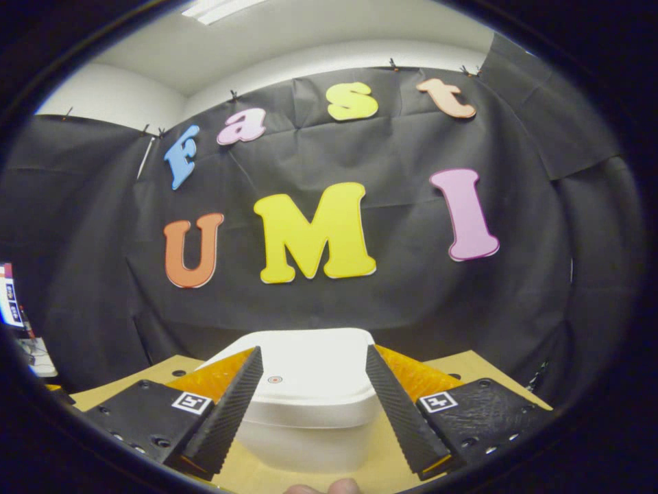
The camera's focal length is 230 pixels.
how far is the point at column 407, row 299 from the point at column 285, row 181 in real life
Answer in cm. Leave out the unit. 55.0
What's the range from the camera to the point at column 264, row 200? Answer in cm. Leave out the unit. 67.3
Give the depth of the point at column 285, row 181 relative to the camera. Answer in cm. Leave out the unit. 66.9
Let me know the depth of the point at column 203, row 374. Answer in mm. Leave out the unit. 90
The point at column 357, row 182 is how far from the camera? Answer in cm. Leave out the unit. 63.3
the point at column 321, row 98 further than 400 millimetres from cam yes
